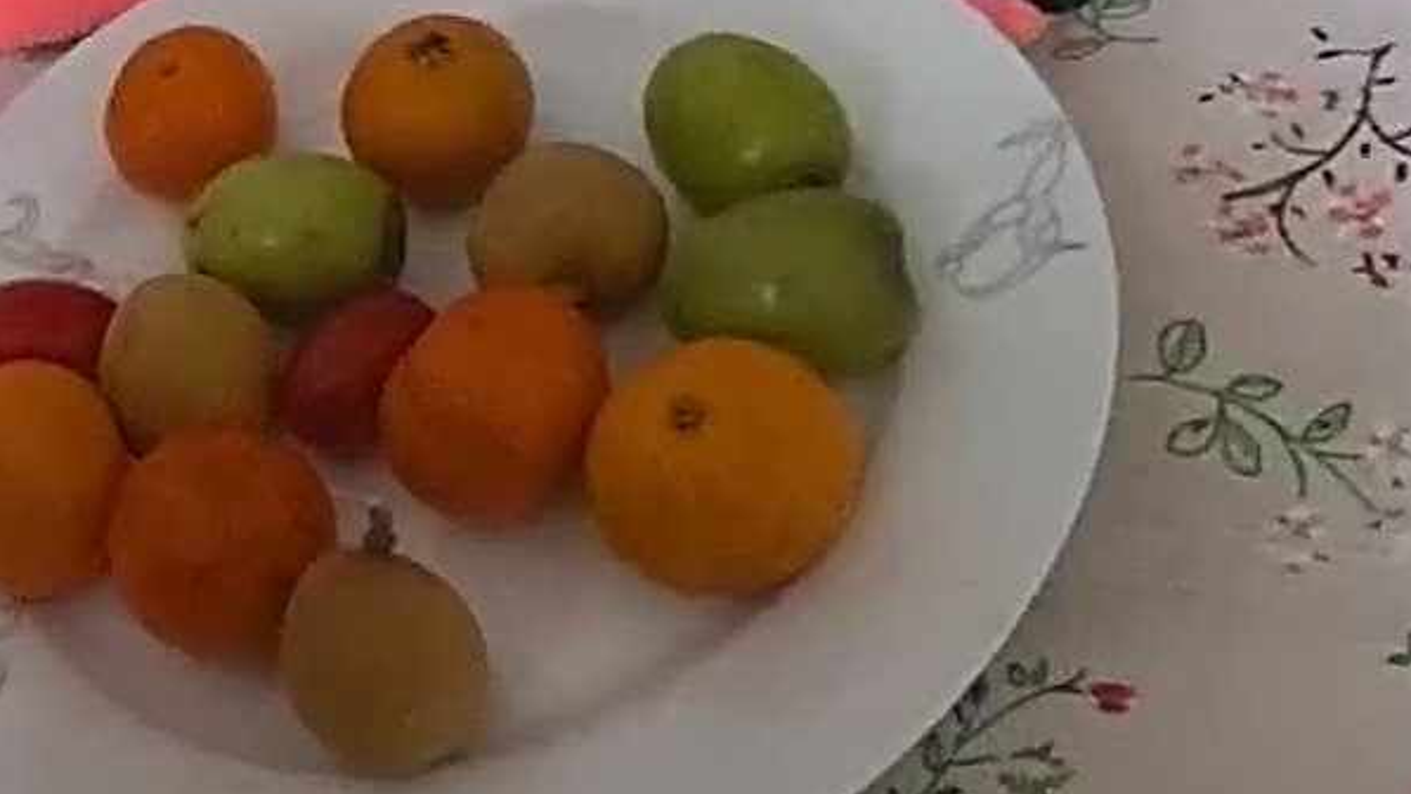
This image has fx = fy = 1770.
Q1. Real dimensions only: which is smaller, the orange fruit at x=722, y=459 or the white plate at x=119, y=778?
A1. The orange fruit

Q2. In the picture, would the white plate at x=119, y=778 be moved right or left to get to the orange fruit at x=722, y=459?
A2. Right

Q3. The white plate at x=119, y=778 stays where it is. Does the orange fruit at x=722, y=459 need to move up or down in the image to get there?
A3. Down

